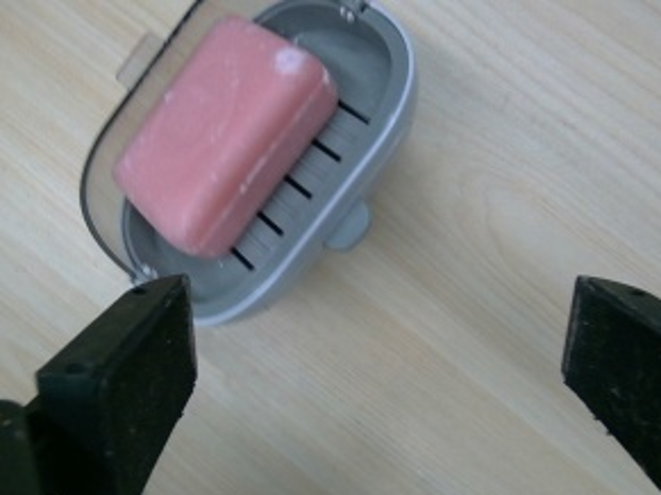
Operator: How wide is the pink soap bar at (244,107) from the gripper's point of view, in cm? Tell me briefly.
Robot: 4.7 centimetres or so.
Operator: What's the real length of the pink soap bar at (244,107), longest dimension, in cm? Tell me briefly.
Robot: Approximately 7.4 centimetres.
